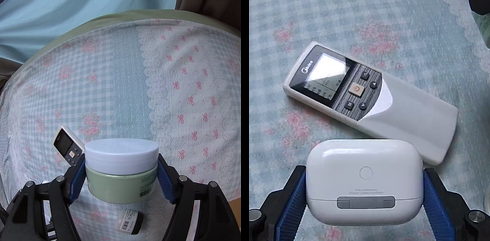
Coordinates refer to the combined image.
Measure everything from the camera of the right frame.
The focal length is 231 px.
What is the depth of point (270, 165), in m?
0.184
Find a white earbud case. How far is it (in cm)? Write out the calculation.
Pixel: (364, 181)
Endpoints: (305, 182), (423, 182)
Size in the image = 423 − 305 = 118 px
Real size ≈ 5.4 cm
Distance from the camera = focal length × real size / size in the image = 231 × 5.4 / 118 = 10.6 cm
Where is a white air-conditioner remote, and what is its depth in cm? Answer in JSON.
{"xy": [370, 103], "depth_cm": 19.5}
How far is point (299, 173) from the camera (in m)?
0.102
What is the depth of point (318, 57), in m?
0.203
